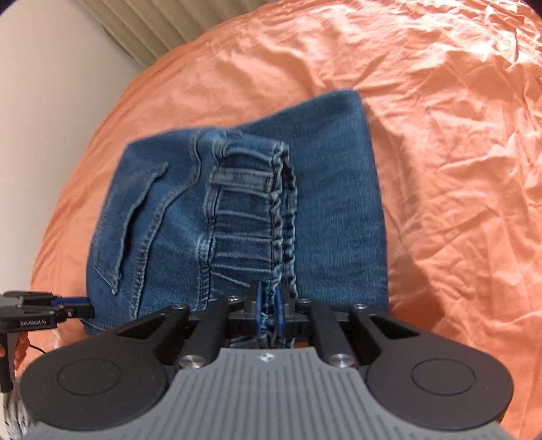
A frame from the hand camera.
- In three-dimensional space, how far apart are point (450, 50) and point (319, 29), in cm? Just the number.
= 23.1
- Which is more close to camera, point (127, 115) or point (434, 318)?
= point (434, 318)
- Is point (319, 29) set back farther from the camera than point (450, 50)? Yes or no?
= Yes
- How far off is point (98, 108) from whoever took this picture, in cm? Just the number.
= 110.1
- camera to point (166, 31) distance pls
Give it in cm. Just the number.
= 111.9
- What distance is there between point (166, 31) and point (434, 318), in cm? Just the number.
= 177.4
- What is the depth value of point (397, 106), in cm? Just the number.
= 20.1
